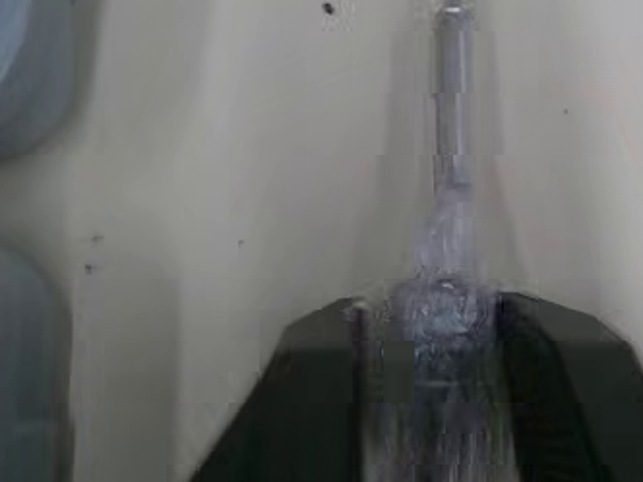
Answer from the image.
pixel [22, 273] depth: 10.6cm
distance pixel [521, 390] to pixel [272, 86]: 5.9cm
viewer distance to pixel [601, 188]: 10.3cm
